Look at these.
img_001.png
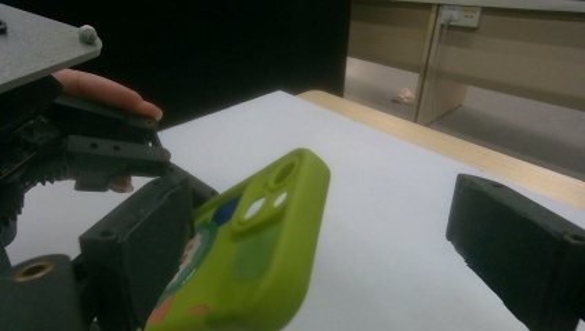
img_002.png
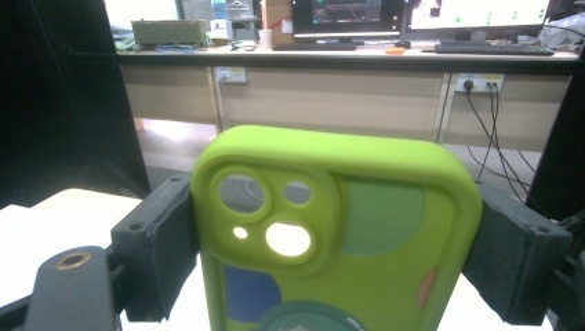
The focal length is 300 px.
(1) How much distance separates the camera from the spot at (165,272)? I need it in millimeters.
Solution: 71 mm
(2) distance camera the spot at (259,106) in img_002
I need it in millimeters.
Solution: 1658 mm
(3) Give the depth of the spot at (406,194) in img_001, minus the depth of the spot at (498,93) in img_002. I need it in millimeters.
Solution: -956 mm
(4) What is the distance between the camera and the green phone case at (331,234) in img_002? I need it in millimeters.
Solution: 81 mm
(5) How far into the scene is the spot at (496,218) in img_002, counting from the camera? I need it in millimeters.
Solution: 75 mm
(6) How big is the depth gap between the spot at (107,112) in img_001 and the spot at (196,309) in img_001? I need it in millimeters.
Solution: 63 mm
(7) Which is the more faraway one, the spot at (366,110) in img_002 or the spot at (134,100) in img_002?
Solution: the spot at (134,100) in img_002
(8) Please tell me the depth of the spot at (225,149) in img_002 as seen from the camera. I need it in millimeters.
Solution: 78 mm
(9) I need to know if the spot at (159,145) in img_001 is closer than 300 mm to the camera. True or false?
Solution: true
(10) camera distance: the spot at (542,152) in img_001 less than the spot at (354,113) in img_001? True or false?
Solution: false
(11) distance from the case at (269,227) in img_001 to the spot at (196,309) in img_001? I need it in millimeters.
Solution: 35 mm
